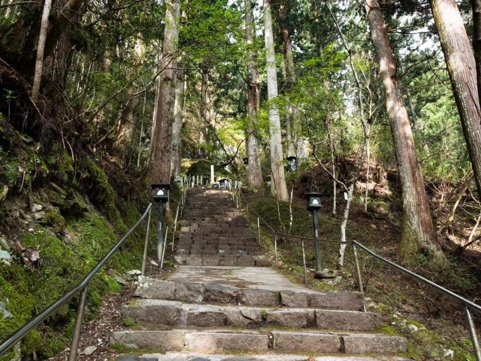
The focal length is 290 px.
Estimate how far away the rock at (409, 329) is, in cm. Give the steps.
Edges: (401, 329), (418, 329)
Physical size ≈ 19.2 cm
Apparent size = 418 - 401 = 17 px
Depth = focal length * physical size / apparent size = 290 * 19.2 / 17 = 327.5 cm
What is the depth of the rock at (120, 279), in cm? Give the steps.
Edges: (113, 274), (126, 285)
Physical size ≈ 22.4 cm
Apparent size = sqrt((126 - 113)^2 + (285 - 274)^2) = 17 px
Depth = focal length * physical size / apparent size = 290 * 22.4 / 17 = 382.1 cm
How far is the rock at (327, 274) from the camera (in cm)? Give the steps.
Edges: (314, 274), (337, 273)
Physical size ≈ 38.9 cm
Apparent size = sqrt((337 - 314)^2 + (274 - 273)^2) = 23 px
Depth = focal length * physical size / apparent size = 290 * 38.9 / 23 = 490.5 cm
